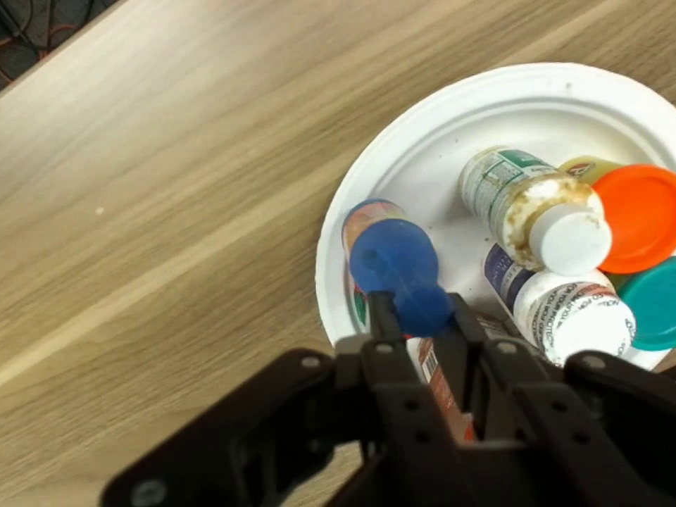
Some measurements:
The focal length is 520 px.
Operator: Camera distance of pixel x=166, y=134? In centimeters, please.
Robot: The camera is 26.9 cm from pixel x=166, y=134.
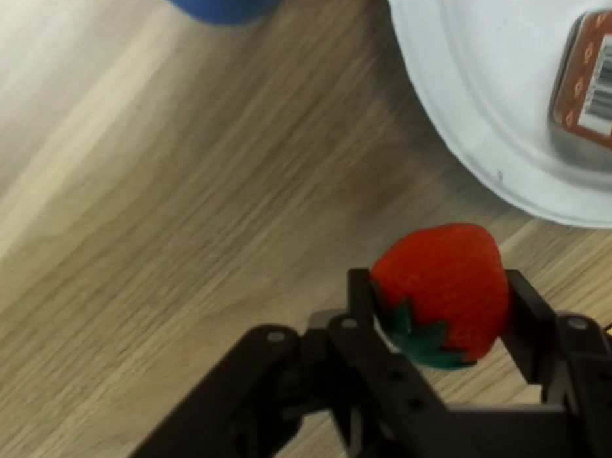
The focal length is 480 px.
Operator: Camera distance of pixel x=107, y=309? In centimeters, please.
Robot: The camera is 21.0 cm from pixel x=107, y=309.
